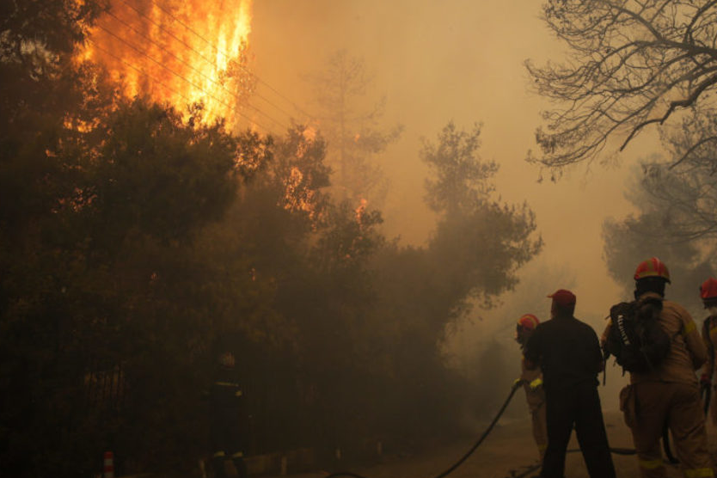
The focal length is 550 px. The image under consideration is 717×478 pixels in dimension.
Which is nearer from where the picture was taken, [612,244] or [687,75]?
[687,75]

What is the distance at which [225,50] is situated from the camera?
29.2m

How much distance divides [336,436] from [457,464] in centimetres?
677

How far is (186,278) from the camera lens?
1063cm

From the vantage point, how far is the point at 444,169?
32.7 meters

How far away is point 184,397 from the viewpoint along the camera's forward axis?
1019 cm

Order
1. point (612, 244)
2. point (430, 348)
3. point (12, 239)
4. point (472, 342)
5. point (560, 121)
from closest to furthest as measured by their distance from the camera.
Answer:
point (12, 239)
point (560, 121)
point (430, 348)
point (612, 244)
point (472, 342)

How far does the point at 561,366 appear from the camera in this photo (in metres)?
5.87

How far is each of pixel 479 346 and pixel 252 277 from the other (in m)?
26.8

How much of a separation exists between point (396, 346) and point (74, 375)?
11.7 meters

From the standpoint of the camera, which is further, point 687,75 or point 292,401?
point 292,401

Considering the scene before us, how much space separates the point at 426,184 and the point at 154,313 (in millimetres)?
25738

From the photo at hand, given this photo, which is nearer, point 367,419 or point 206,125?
point 206,125

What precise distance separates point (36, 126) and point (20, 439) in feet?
19.7

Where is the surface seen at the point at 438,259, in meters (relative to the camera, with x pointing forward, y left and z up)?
(23.35, -3.46, -0.84)

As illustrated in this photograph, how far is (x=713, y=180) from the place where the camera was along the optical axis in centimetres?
2748

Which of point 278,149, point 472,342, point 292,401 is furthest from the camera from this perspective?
point 472,342

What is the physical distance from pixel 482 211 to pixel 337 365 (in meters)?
13.8

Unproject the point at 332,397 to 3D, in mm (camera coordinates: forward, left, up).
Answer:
(14879, 654, -4162)

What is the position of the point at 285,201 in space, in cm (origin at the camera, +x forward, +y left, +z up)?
(1535, 198, 105)

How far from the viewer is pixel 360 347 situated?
1520 centimetres

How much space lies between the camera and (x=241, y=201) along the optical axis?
14720 mm

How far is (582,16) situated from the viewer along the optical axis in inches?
465
